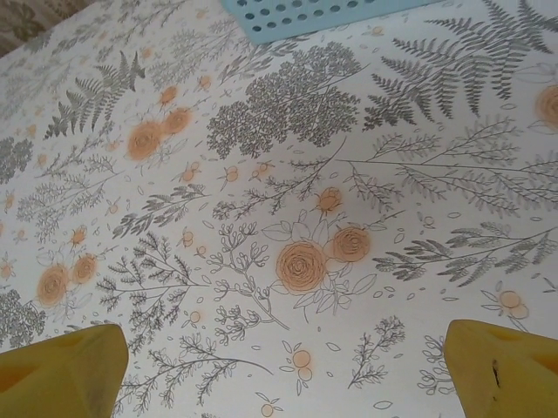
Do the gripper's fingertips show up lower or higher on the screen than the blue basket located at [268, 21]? lower
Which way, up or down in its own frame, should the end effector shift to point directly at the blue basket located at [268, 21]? up
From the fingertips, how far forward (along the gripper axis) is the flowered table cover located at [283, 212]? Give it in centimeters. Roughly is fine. 18 centimeters
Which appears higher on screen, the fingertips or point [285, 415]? the fingertips
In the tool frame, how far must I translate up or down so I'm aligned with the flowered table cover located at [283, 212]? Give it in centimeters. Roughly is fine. down 5 centimeters
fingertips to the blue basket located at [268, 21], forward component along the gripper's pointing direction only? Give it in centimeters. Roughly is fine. 28 centimeters
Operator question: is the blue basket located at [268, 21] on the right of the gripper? no
